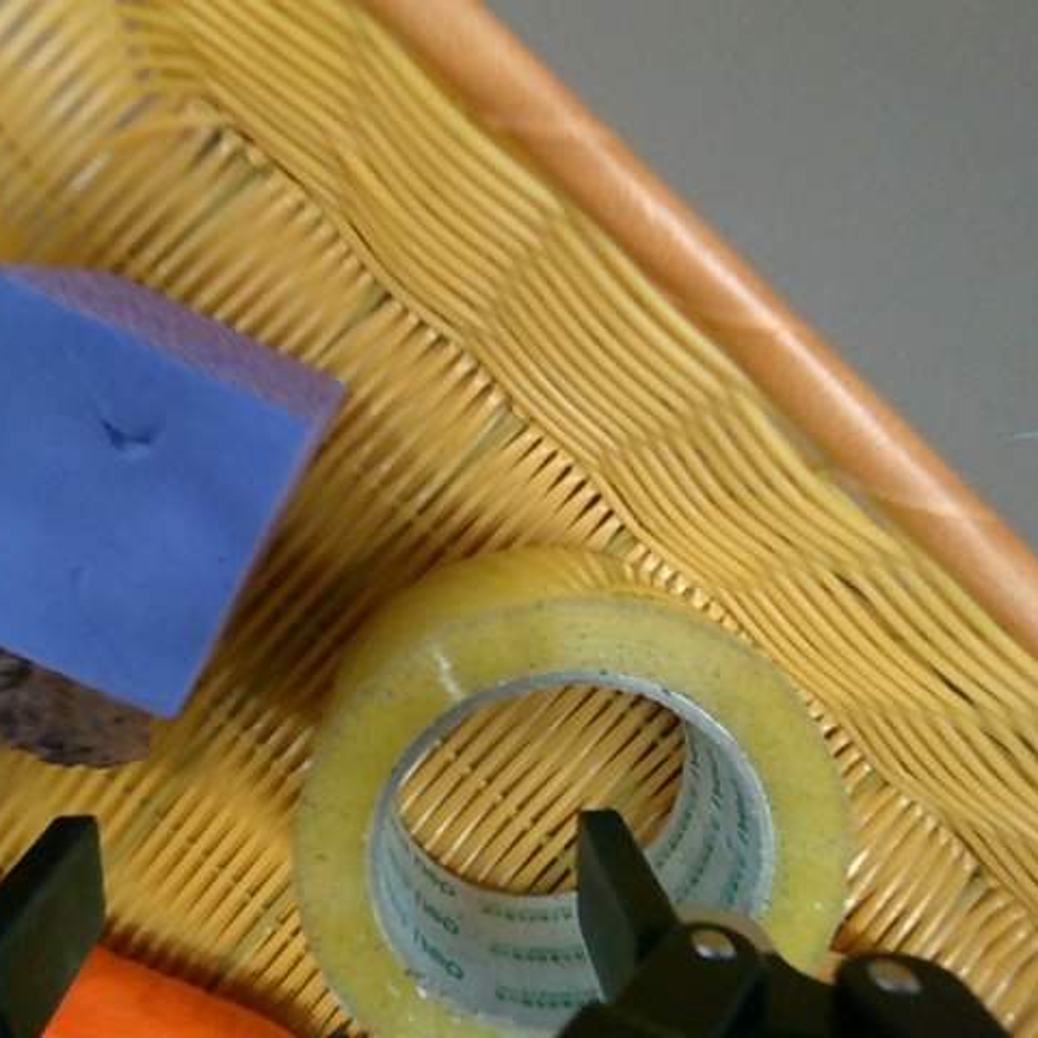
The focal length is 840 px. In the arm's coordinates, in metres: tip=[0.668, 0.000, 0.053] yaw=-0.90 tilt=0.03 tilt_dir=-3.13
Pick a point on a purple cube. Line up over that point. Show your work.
Purple cube: at (102, 489)
Spot straight below the gripper: (342, 817)
Offset right in the image ≈ -0.039 m
Offset up in the image ≈ 0.069 m
Image right, in the arm's axes = (cos(yaw), sin(yaw)) = (cos(-0.90), sin(-0.90)) = (0.622, -0.783)
Image up, in the arm's axes = (-sin(yaw), cos(yaw)) = (0.783, 0.622)
Move = offset right · image right + offset up · image up = -0.039 · (0.622, -0.783) + 0.069 · (0.783, 0.622) = (0.030, 0.073) m
New position = tip + move = (0.668, 0.000) + (0.030, 0.073) = (0.698, 0.073) m
Length of the move = √(0.030² + 0.073²) = 0.079 m
Lined up to begin with (within 0.02 m)? 0.079 ≥ 0.02, so no
